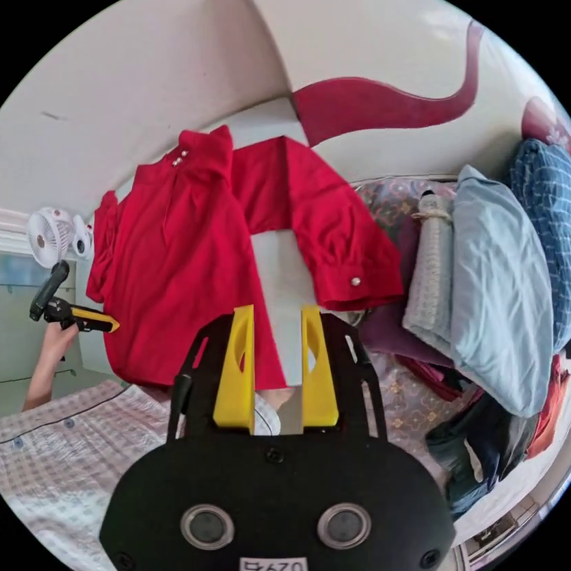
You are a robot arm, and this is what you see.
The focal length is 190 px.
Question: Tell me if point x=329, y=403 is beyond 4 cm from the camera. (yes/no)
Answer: Yes

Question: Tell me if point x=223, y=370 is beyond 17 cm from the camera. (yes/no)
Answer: No

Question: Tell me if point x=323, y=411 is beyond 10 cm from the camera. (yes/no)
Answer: No

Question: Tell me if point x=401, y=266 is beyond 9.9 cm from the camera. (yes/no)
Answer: Yes

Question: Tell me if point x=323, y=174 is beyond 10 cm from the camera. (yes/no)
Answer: Yes

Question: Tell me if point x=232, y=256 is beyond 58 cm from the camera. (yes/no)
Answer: No

